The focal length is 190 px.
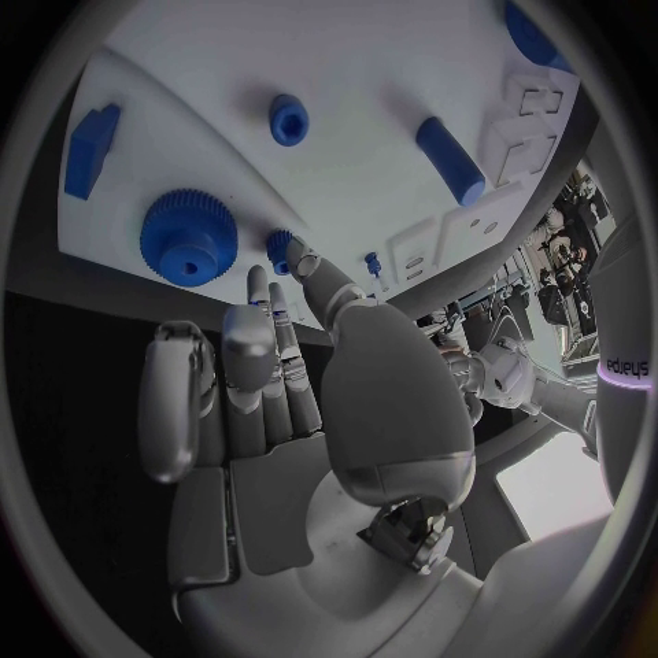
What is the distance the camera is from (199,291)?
0.467 ft

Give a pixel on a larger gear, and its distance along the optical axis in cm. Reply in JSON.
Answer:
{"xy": [188, 235], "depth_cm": 7.4}

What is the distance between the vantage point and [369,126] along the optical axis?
6.4cm

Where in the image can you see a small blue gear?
(284,248)

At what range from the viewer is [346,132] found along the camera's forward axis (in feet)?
0.213

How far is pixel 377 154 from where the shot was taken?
3.08 inches

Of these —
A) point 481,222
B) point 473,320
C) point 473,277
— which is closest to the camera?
point 481,222

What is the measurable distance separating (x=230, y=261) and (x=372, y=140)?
98 millimetres

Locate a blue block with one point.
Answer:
[93,148]

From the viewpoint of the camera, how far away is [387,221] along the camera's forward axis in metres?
0.138

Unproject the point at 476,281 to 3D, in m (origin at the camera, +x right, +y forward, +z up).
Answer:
(0.449, 0.429, 0.111)

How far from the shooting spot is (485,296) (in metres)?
1.003

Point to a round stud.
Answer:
(288, 119)

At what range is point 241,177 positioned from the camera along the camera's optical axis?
0.077 metres

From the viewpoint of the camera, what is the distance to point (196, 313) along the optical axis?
0.574ft

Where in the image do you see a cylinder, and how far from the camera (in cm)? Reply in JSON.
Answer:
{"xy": [450, 159], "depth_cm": 5.6}

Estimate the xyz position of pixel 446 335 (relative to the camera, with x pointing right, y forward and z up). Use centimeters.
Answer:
(108.3, 142.9, -4.5)

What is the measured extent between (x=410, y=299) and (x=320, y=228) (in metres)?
0.315

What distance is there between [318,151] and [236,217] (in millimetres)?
57

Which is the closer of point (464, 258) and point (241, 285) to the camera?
point (241, 285)

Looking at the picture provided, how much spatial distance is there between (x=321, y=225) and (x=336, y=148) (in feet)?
0.163

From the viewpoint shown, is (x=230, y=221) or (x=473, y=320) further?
(x=473, y=320)
